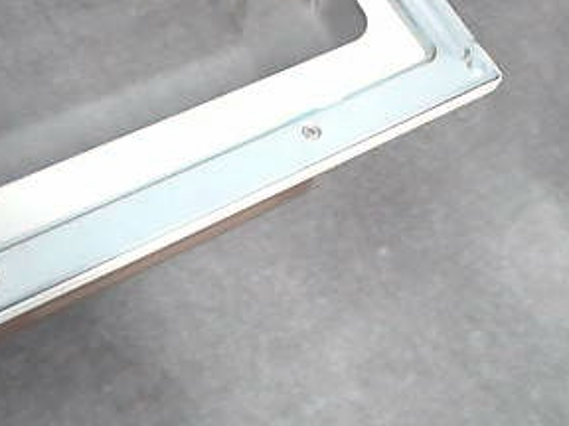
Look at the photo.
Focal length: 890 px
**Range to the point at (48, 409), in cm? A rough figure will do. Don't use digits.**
thirty-one centimetres

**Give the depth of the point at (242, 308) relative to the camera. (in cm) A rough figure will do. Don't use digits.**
thirty-four centimetres

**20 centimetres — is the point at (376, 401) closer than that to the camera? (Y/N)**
N

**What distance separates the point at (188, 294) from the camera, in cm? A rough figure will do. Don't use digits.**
thirty-four centimetres

